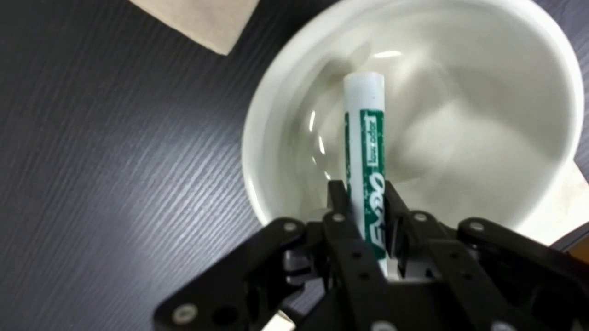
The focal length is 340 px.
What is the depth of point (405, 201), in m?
0.20
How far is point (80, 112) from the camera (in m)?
0.18
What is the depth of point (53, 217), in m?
0.20
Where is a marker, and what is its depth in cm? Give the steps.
Position in the image: (364, 133)
Opposite edges: (346, 166), (384, 166)
Span in pixels = 384 - 346 = 38 px
Real span ≈ 1.7 cm
Distance = focal length · real span / span in pixels = 340 · 1.7 / 38 = 15.2 cm
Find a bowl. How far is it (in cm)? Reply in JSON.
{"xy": [487, 183], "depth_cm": 17.3}
